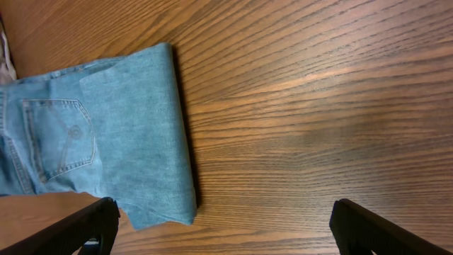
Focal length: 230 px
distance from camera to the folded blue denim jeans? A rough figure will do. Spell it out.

three hundred twenty-two millimetres

